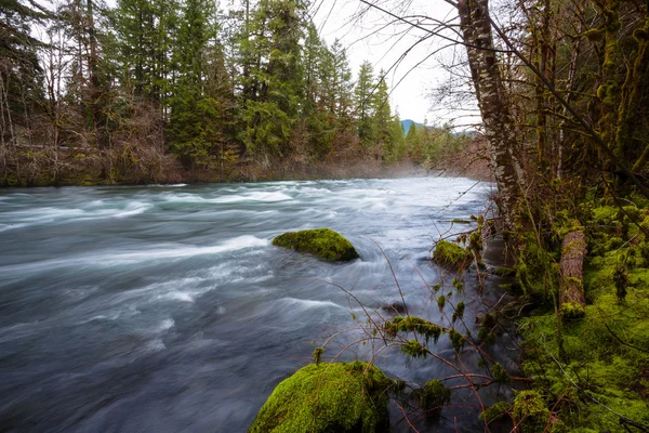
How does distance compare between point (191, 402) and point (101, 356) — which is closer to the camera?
point (191, 402)

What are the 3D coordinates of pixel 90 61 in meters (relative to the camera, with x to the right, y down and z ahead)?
(-12.23, -8.11, 16.23)

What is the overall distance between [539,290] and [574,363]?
4.20 ft

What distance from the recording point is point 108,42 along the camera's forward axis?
56.9ft

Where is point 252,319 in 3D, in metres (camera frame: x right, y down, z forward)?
(-0.96, 1.38, 4.16)

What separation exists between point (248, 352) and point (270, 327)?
554 millimetres

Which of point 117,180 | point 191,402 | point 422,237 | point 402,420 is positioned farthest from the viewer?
point 117,180

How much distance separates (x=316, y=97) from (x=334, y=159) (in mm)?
6931

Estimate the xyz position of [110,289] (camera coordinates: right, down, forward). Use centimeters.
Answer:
(-343, 117, 498)

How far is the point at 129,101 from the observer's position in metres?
17.1

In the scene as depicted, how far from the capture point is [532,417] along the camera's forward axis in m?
1.75

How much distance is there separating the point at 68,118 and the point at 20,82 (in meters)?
3.18

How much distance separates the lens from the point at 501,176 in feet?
11.7

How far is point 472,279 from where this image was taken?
15.6 ft

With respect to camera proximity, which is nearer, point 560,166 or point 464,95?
point 560,166

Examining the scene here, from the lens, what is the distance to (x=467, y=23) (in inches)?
125

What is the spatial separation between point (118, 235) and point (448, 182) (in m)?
29.9

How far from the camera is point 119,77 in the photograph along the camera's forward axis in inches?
816

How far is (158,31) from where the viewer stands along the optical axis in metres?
22.6

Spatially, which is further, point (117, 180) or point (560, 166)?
point (117, 180)

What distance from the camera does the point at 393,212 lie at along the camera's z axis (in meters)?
12.4

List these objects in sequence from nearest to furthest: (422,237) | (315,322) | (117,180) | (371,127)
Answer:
(315,322), (422,237), (117,180), (371,127)

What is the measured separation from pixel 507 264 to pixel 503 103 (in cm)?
282
